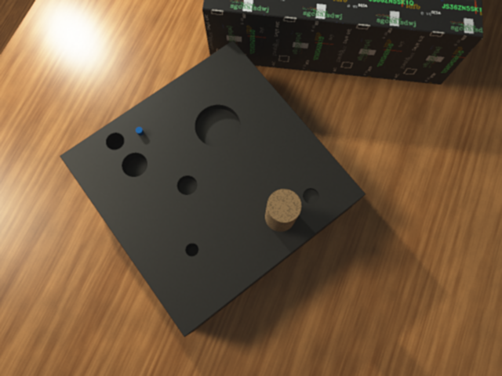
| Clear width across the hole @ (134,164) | 2.3 cm |
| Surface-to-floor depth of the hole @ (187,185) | 1.0 cm |
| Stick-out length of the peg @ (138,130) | 0.7 cm |
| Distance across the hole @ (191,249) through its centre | 1.2 cm |
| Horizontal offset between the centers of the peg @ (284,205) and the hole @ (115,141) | 16.7 cm |
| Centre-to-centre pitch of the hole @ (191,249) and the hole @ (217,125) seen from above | 11.7 cm |
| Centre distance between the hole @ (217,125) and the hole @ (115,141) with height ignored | 9.5 cm |
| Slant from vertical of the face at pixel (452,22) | 90 deg |
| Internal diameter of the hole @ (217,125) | 4.3 cm |
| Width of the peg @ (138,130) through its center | 0.6 cm |
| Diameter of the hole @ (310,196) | 1.5 cm |
